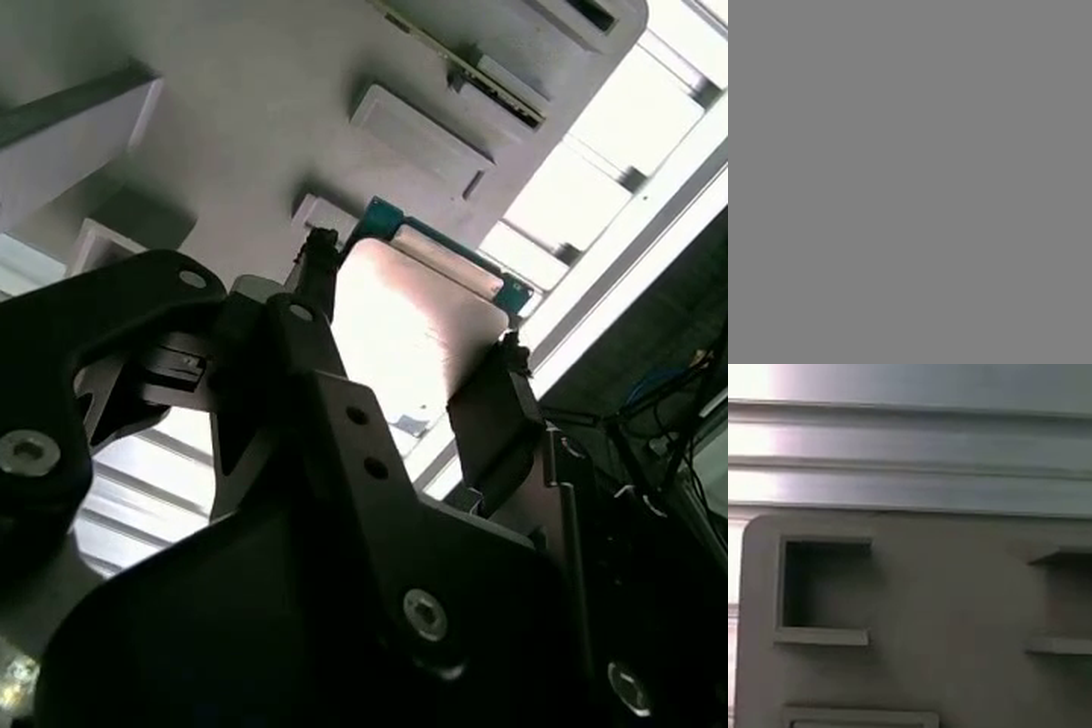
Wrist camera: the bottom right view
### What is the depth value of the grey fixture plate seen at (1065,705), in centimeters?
Around 27.4 cm

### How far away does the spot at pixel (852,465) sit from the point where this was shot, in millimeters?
Around 285 mm

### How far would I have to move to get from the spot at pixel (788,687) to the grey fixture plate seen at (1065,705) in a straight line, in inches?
Around 4.1 in

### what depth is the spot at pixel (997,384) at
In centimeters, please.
Around 29.2 cm

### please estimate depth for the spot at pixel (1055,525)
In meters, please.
Around 0.288 m

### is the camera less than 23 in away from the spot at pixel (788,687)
Yep

